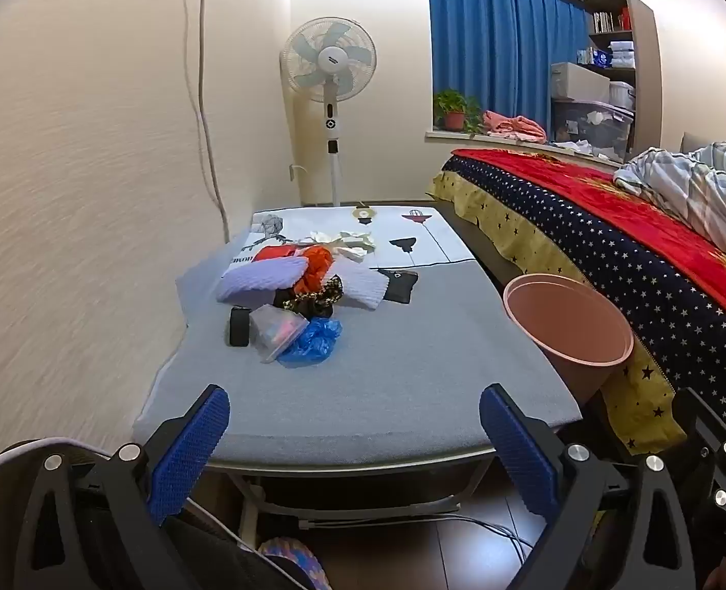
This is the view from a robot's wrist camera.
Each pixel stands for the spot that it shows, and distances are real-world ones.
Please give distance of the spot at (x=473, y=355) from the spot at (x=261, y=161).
They're about 82.9 cm apart.
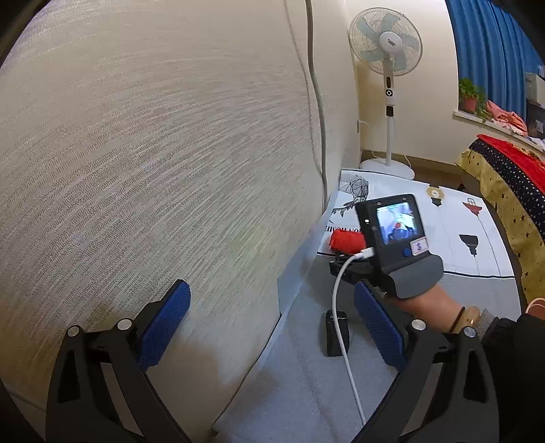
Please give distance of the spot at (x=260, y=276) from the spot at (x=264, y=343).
They're about 11.2 cm apart.
